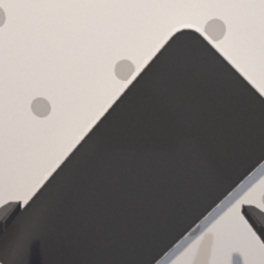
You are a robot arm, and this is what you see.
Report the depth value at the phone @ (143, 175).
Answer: 163 millimeters.
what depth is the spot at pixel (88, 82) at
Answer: 163 millimeters.
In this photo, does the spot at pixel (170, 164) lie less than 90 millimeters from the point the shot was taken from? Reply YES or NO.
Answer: NO.
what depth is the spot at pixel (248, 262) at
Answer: 181 millimeters.
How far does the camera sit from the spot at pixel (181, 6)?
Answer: 156 millimeters.
